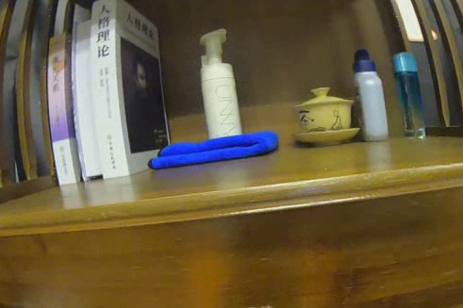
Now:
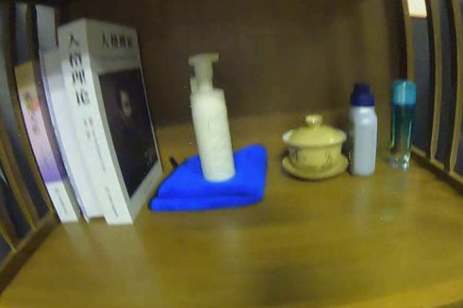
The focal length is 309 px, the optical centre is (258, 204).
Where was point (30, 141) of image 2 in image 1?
[48, 100]
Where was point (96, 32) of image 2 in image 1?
[124, 8]
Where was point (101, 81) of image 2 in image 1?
[122, 44]
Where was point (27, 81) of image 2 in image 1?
[58, 47]
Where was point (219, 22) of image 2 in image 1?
[230, 21]
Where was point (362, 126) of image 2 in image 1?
[368, 87]
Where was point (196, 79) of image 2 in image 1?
[206, 55]
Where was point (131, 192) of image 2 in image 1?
[134, 150]
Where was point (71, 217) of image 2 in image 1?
[69, 177]
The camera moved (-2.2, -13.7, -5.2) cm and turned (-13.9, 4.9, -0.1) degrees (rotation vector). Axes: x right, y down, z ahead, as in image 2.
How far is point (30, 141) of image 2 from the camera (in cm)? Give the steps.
In image 1: (48, 100)
Lens distortion: too large to triangulate
Depth by eye ~ 29.5 cm
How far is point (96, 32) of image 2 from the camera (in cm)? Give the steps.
In image 1: (124, 8)
Lens distortion: too large to triangulate
Depth by eye ~ 24.9 cm
